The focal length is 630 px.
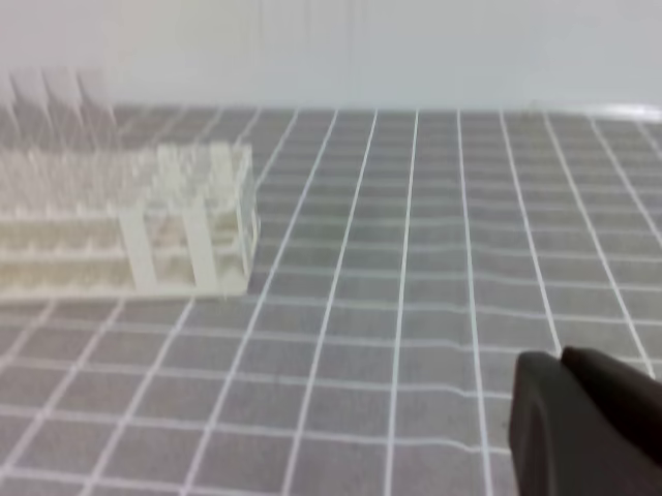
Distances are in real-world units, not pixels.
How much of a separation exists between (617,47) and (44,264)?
64.8cm

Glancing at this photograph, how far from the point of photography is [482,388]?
371 mm

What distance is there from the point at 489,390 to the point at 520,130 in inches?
17.58

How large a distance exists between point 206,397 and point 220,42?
51.0 cm

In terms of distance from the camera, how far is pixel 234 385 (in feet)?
1.252

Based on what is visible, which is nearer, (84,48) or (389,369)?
(389,369)

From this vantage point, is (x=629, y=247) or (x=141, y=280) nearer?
(x=141, y=280)

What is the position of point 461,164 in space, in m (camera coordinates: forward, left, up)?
(0.651, -0.146, 0.105)

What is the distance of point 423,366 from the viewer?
390mm

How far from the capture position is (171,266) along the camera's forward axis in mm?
429

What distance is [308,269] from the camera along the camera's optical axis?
19.33 inches

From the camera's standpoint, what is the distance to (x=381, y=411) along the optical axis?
359 millimetres

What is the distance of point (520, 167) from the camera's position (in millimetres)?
637

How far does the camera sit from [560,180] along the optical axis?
60.8 cm

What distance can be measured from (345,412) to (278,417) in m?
0.038

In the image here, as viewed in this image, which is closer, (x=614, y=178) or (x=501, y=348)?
(x=501, y=348)

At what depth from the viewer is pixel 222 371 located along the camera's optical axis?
0.393m

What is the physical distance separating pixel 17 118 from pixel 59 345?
0.527 m

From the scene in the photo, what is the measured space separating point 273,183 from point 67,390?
312 mm

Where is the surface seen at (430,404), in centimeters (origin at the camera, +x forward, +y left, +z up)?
(36.1, -6.3, -7.9)

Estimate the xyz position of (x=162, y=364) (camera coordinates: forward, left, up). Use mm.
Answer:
(401, 100, -63)

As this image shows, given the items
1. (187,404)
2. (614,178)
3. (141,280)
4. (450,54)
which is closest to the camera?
(187,404)

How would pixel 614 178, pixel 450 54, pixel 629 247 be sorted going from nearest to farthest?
1. pixel 629 247
2. pixel 614 178
3. pixel 450 54
